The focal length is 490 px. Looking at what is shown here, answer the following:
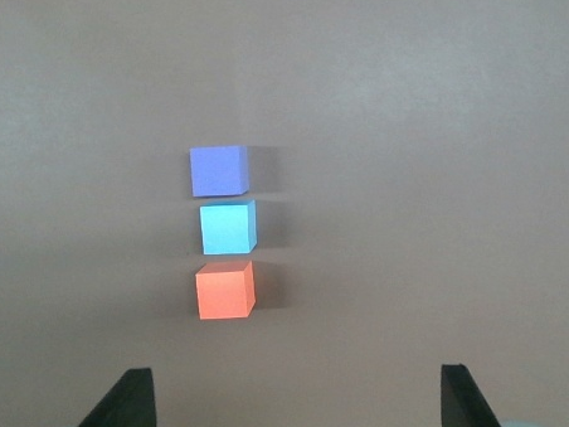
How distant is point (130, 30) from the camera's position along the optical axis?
65.0 cm

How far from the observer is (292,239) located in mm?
672

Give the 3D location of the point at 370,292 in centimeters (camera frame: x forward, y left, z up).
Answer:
(67.2, -12.0, -11.0)

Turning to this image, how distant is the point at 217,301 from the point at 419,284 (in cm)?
27.3

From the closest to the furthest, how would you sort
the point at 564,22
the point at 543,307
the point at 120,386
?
the point at 120,386 < the point at 564,22 < the point at 543,307

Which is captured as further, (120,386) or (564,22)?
(564,22)

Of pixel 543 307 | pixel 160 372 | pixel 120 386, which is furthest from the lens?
pixel 160 372

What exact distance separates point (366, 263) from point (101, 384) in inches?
16.70

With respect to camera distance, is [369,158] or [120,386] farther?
[369,158]

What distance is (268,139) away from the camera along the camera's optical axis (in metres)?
0.653

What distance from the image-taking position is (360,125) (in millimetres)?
636

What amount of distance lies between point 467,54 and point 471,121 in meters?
0.086

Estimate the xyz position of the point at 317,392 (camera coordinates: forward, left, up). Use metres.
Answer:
(0.704, -0.049, -0.256)

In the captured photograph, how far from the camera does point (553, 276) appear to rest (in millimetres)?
638

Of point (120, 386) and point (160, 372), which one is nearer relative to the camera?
point (120, 386)

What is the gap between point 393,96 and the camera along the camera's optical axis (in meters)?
0.625

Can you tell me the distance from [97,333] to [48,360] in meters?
0.087

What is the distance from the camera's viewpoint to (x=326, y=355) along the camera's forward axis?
694 millimetres

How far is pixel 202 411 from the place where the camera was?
729 millimetres

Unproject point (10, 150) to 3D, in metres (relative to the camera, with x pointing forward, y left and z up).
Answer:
(0.695, 0.372, 0.087)

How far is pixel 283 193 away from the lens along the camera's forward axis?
66.3cm

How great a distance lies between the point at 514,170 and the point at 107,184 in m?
0.551

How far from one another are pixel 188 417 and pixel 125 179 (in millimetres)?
355
